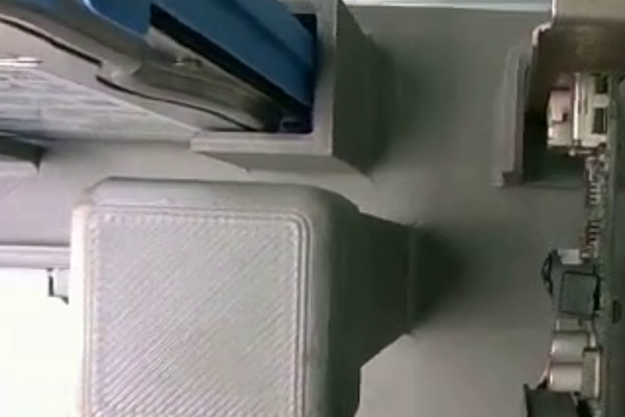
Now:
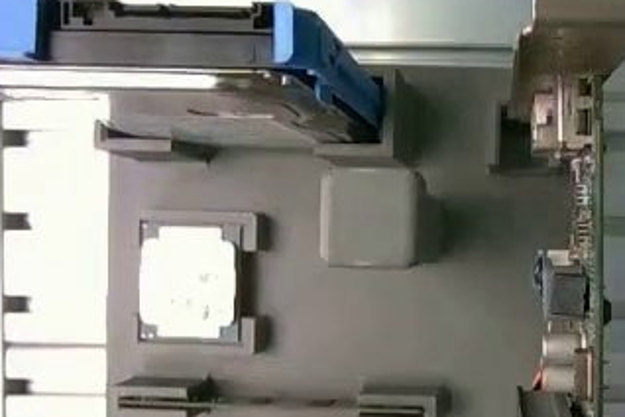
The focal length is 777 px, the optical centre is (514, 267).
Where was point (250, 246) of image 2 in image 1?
hidden
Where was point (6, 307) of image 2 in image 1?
out of view
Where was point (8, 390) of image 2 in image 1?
out of view
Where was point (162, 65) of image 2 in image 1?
out of view
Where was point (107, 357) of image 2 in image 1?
out of view
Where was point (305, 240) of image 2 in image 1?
hidden
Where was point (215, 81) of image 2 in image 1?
out of view
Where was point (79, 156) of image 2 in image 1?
out of view
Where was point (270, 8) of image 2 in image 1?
out of view
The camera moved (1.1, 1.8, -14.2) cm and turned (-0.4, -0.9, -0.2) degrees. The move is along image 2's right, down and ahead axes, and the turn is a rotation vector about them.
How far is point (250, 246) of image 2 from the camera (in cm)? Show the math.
In image 1: hidden, so can't triangulate
Depth by eye ≈ 35.2 cm
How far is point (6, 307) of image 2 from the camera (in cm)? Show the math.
In image 1: out of view, so can't triangulate
Depth by eye ≈ 37.4 cm
